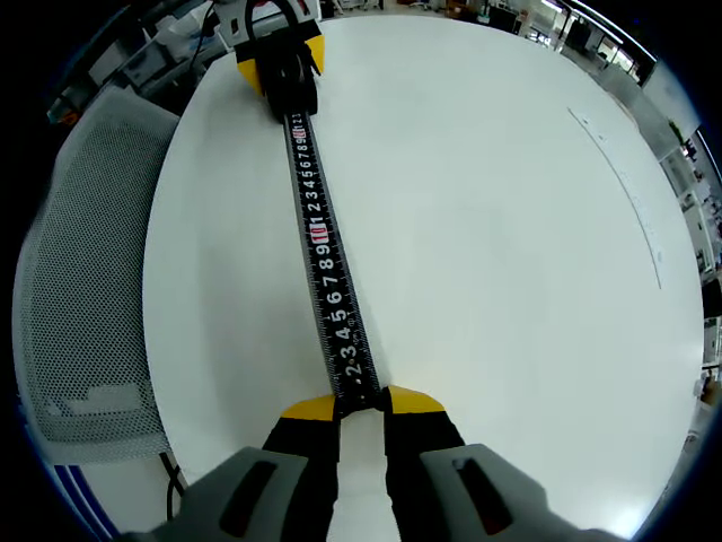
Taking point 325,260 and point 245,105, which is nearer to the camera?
point 325,260

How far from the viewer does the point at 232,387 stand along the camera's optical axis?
0.129 m

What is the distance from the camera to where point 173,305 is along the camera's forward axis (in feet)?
0.473

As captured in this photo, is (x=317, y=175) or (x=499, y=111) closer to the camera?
(x=317, y=175)

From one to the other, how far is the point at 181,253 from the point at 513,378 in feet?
0.867

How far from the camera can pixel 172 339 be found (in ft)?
0.452

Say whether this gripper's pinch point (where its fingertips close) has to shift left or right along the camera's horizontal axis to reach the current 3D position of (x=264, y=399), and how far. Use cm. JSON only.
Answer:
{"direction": "left", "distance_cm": 6.6}

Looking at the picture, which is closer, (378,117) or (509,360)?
(509,360)

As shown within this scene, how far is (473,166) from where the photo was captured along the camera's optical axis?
15.9 centimetres

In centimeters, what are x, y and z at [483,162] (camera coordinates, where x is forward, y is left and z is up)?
(16.0, -9.7, 9.6)

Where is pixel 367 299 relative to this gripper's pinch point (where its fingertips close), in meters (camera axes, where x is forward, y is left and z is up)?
(0.013, 0.002, 0.050)

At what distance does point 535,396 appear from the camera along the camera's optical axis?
117mm

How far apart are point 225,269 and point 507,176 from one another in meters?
0.229

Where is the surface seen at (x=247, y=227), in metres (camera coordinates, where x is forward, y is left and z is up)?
(0.155, 0.084, 0.038)

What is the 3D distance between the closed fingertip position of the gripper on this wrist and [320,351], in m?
0.036

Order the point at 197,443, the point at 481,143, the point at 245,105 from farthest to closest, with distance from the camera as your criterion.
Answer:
the point at 245,105
the point at 481,143
the point at 197,443

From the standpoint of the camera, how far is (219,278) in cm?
14.7

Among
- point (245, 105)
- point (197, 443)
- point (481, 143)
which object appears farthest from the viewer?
point (245, 105)

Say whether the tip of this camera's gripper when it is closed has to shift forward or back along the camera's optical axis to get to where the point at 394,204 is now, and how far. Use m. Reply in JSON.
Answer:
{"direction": "forward", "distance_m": 0.028}

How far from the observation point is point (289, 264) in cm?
14.7

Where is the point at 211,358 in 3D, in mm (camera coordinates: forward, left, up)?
(134, 105, -54)

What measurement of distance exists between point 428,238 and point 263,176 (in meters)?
0.135

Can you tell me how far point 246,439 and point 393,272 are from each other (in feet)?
0.490

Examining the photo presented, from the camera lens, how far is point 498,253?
142 millimetres

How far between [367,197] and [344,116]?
0.311 feet

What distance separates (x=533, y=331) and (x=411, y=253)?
0.327 feet

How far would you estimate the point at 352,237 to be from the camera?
14.8cm
